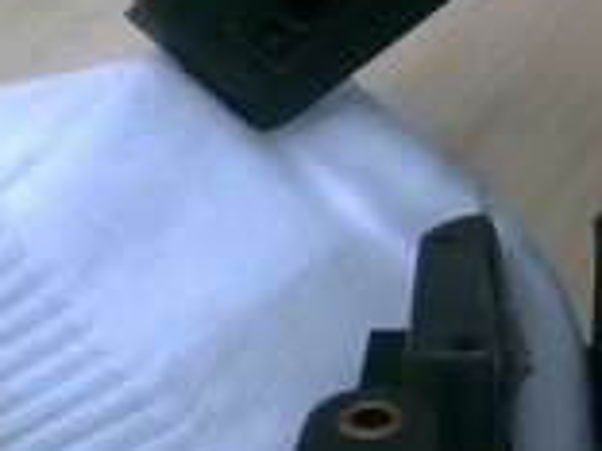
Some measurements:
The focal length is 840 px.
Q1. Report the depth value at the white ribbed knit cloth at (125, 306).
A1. 10.7 cm.

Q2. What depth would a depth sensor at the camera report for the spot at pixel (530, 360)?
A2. 8.8 cm.

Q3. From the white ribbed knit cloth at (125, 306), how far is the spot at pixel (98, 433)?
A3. 1.5 cm.

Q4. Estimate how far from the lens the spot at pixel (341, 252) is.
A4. 9.7 cm.

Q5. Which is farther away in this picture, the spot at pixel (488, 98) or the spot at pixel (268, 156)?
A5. The spot at pixel (488, 98).

